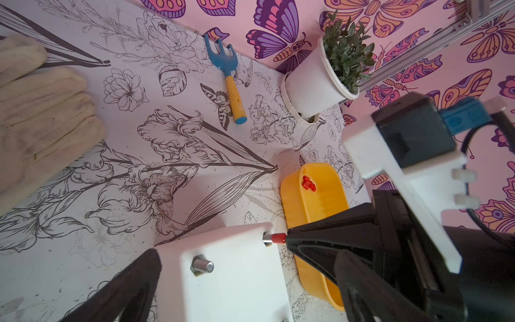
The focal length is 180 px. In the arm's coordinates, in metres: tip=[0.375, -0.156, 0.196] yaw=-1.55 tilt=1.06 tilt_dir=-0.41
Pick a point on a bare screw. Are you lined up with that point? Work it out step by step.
Bare screw: pixel (202, 264)
Where the gripper would land if it went straight down: (194, 257)
Offset right in the image ≈ 0.004 m
Offset up in the image ≈ -0.005 m
Image right, in the arm's axes = (cos(yaw), sin(yaw)) = (cos(-1.55), sin(-1.55)) = (0.021, -1.000)
Image up, in the arm's axes = (-sin(yaw), cos(yaw)) = (1.000, 0.021)
Move = offset right * image right + offset up * image up = 0.004 * (0.021, -1.000) + (-0.005) * (1.000, 0.021) = (-0.005, -0.004) m
Goal = tip + move = (0.375, -0.156) + (-0.005, -0.004) = (0.370, -0.160) m
Length of the move = sqrt((-0.005)^2 + (-0.004)^2) = 0.006 m
Lined up (within 0.02 m)? 0.006 < 0.02, so yes
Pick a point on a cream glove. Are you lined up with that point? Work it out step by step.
Cream glove: pixel (41, 111)
Where the gripper would land if it went straight down: (194, 257)
Offset right in the image ≈ -0.152 m
Offset up in the image ≈ 0.131 m
Image right, in the arm's axes = (cos(yaw), sin(yaw)) = (cos(-1.55), sin(-1.55)) = (0.021, -1.000)
Image up, in the arm's axes = (-sin(yaw), cos(yaw)) = (1.000, 0.021)
Move = offset right * image right + offset up * image up = -0.152 * (0.021, -1.000) + 0.131 * (1.000, 0.021) = (0.128, 0.155) m
Goal = tip + move = (0.375, -0.156) + (0.128, 0.155) = (0.503, -0.001) m
Length of the move = sqrt(0.128^2 + 0.155^2) = 0.201 m
Lined up (within 0.02 m)? 0.201 >= 0.02, so no
